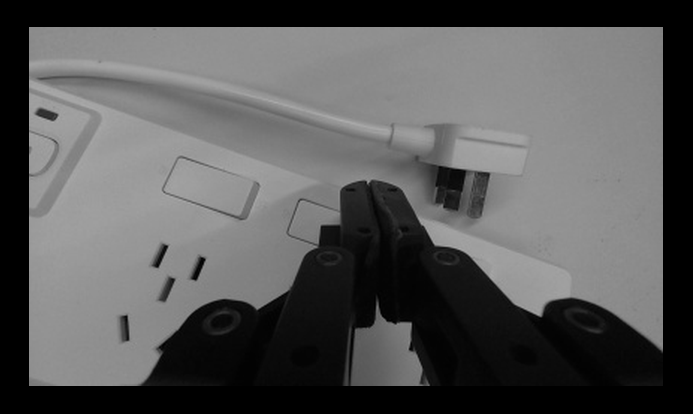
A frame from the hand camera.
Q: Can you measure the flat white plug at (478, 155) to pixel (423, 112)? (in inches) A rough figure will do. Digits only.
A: 2
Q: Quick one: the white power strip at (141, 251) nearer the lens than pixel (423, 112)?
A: Yes
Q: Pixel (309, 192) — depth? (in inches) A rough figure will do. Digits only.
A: 5
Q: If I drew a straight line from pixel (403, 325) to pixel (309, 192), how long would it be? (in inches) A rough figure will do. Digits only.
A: 2
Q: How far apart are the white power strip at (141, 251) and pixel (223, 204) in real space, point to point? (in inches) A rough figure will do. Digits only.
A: 1
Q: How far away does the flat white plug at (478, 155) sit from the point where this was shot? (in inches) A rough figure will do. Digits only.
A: 5
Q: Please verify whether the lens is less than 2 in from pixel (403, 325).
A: No
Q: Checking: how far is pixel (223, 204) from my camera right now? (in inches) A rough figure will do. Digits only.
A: 4
